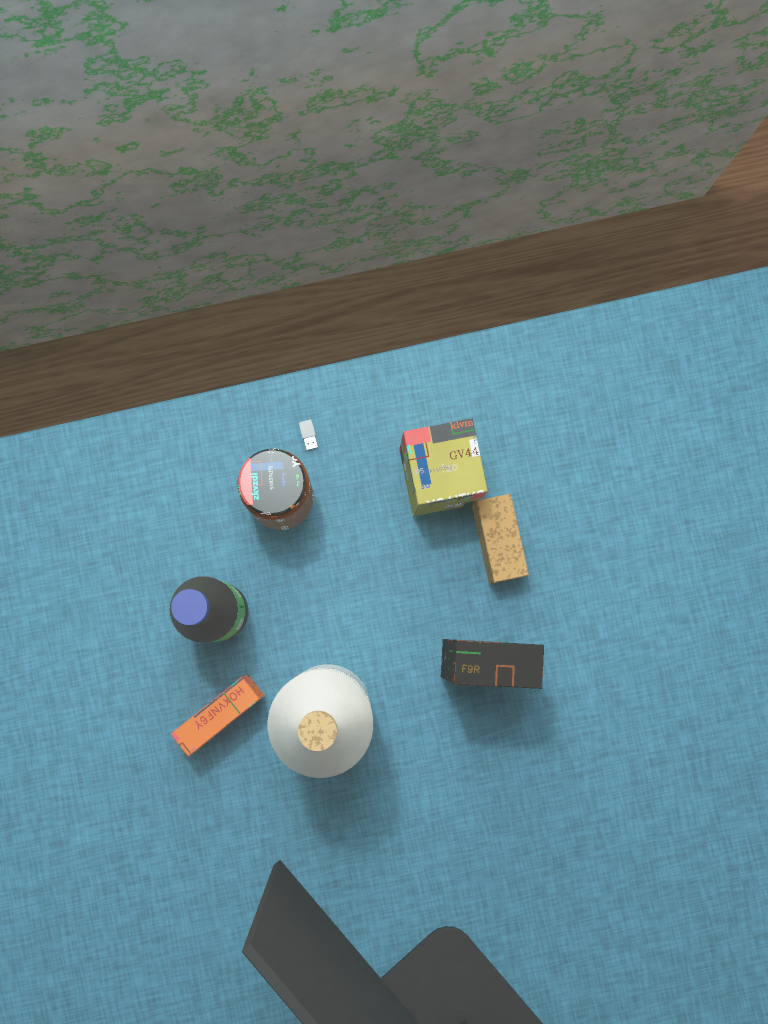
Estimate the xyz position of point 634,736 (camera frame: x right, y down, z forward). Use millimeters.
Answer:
(254, 228, 1300)

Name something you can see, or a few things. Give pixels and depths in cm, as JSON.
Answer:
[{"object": "USB stick", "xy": [308, 434], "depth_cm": 131.3}, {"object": "box", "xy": [217, 714], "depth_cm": 122.1}]

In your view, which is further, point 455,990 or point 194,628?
point 455,990

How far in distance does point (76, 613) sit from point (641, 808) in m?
0.605

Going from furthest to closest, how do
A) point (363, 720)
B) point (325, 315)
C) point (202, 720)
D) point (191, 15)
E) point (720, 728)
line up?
point (325, 315) → point (720, 728) → point (202, 720) → point (191, 15) → point (363, 720)

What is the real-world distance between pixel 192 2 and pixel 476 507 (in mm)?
535

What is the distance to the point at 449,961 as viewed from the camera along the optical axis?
4.151 feet

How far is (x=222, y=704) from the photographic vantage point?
1.222 m

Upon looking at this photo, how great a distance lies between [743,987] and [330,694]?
57.2 centimetres

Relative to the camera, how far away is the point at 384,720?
1296 mm

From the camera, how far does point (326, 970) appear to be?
1024 millimetres

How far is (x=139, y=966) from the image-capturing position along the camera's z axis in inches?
49.94

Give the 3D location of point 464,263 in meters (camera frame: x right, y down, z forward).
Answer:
(0.129, -0.398, 2.050)

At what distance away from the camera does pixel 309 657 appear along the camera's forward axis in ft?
4.267

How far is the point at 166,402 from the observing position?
132.3cm

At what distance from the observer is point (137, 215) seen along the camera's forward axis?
1573 millimetres

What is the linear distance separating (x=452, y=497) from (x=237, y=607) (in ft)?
0.737

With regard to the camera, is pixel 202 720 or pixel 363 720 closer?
pixel 363 720
